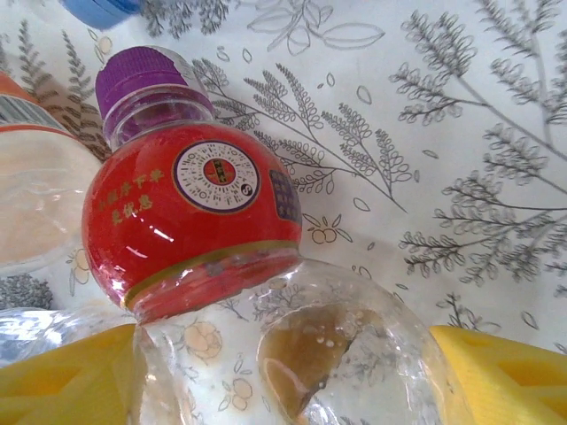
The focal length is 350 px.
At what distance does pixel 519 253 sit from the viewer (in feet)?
0.337

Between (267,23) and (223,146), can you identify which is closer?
(223,146)

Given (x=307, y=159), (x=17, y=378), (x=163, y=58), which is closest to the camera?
(x=17, y=378)

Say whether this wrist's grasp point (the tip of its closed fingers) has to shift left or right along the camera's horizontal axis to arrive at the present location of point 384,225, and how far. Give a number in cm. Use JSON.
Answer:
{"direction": "right", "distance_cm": 3.2}

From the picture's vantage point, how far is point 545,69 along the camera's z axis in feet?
0.322

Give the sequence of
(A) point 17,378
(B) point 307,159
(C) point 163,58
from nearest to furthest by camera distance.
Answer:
(A) point 17,378, (C) point 163,58, (B) point 307,159

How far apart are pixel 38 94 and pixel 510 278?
217 millimetres

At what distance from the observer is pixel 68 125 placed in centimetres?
16.4

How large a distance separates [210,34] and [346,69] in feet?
0.188

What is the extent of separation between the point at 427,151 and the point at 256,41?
0.074 meters

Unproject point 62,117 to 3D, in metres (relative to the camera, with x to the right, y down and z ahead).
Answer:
(-0.108, -0.046, 0.165)

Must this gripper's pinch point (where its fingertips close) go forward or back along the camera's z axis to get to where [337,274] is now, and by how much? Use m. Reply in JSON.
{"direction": "forward", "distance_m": 0.026}

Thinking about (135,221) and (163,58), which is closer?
(135,221)

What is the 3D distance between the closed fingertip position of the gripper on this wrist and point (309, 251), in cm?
3.9

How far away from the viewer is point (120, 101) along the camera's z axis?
95 millimetres

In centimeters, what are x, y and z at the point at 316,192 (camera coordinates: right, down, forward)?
(1.1, -0.7, 12.4)

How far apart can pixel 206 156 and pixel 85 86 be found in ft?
0.379

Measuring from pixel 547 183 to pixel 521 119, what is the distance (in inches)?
0.79

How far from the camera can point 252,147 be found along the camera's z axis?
92 mm

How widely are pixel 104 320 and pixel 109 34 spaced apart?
5.04 inches

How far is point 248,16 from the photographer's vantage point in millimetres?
129

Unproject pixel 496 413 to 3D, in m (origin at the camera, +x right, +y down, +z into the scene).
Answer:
(0.041, 0.039, 0.067)

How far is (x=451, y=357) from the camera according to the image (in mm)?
84

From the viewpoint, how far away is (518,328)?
0.104m

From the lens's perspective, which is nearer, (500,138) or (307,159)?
(500,138)

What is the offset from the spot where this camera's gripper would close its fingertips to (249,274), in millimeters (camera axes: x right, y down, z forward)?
(-9, -22, -15)

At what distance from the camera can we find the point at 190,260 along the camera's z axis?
0.247 ft
